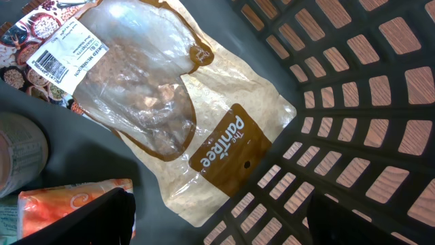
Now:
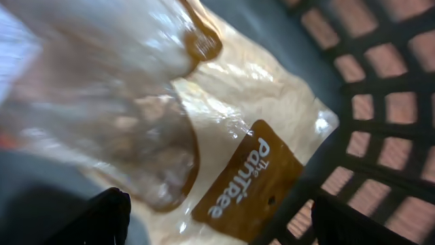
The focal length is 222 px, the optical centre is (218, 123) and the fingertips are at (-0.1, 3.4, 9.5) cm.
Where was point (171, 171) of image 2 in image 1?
[177, 132]
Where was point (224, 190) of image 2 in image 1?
[211, 148]
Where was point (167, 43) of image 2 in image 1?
[179, 53]
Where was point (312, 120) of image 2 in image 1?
[277, 109]
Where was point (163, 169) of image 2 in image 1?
[172, 131]
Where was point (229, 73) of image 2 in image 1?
[218, 74]
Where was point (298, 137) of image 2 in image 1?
[266, 120]
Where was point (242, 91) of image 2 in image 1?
[226, 85]
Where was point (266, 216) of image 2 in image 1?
[242, 178]
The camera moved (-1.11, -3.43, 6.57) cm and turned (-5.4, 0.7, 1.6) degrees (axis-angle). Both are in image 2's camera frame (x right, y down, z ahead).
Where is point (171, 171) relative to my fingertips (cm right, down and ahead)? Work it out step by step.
Match in image 1: (177, 132)
Lens distortion: small
Corrected for the turn = (177, 132) rotated by (5.4, -0.7, -1.6) degrees = (174, 112)
Parallax in y = 112 - 171 = -59 px
Pixels from centre = 112 - 123 = -11 px
Depth = (focal length · move down - pixels from centre · move ahead) / parallax = (222 · (-3.43) - (-11) · 6.57) / (-59) = (-761.46 - (-72.27)) / (-59) = -689.19 / (-59) = 11.7 cm
Right of the camera = (x - centre x) · depth / focal length = (171 - 218) · 11.7 / 222 = -2.5 cm
Down from the camera = (y - centre y) · depth / focal length = (171 - 123) · 11.7 / 222 = 2.5 cm
Offset = (right, down, depth) - fingertips = (-2.5, 2.5, 11.7) - (-0.1, 3.4, 9.5) = (-2.4, -0.9, 2.2) cm
Between the fingers? no
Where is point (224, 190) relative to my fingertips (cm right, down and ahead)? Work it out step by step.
Match in image 1: (211, 148)
Lens distortion: small
Corrected for the turn = (211, 148) rotated by (5.4, -0.7, -1.6) degrees = (209, 127)
Parallax in y = 127 - 190 = -63 px
Pixels from centre = 127 - 123 = 4 px
Depth = (focal length · move down - pixels from centre · move ahead) / parallax = (222 · (-3.43) - 4 · 6.57) / (-63) = (-761.46 - 26.28) / (-63) = -787.74 / (-63) = 12.5 cm
Right of the camera = (x - centre x) · depth / focal length = (224 - 218) · 12.5 / 222 = 0.3 cm
Down from the camera = (y - centre y) · depth / focal length = (190 - 123) · 12.5 / 222 = 3.8 cm
Offset = (right, down, depth) - fingertips = (0.3, 3.8, 12.5) - (-0.1, 3.4, 9.5) = (0.4, 0.4, 3.0) cm
Between the fingers? no
